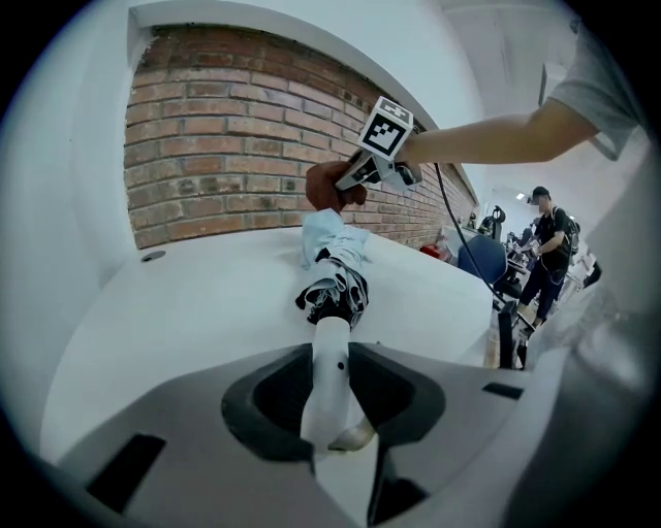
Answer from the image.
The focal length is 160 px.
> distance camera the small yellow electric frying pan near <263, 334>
No small yellow electric frying pan in view, so I can't say.
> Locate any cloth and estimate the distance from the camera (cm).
<336, 242>, 22.1 centimetres
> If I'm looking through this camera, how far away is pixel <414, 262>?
Maybe 38.9 centimetres.
